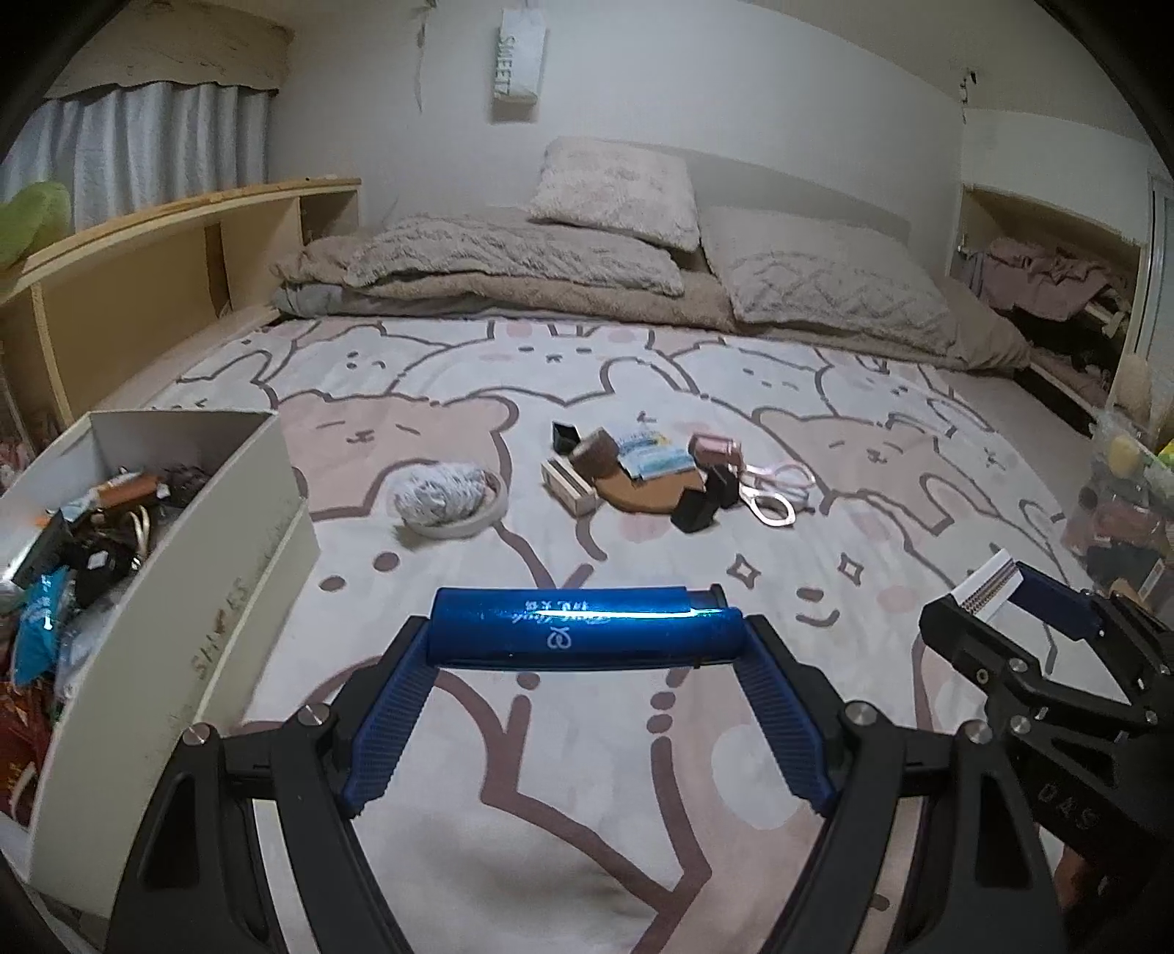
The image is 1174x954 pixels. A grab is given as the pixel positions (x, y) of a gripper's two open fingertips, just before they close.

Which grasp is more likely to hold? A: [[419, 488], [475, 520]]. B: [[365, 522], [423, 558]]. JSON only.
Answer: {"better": "A", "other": "misses"}

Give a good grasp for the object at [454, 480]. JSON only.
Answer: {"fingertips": [[390, 521], [487, 498]]}

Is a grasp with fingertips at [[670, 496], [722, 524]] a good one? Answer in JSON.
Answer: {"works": true}

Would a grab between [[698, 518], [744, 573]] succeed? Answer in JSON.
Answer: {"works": false, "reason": "finger_hits_object"}

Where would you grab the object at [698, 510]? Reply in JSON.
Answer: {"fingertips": [[668, 490], [725, 528]]}

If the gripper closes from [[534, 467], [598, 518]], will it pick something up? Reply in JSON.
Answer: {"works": true}

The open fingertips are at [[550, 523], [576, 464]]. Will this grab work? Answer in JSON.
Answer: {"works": false, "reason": "blocked"}

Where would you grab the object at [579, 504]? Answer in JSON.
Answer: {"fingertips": [[524, 491], [607, 489]]}

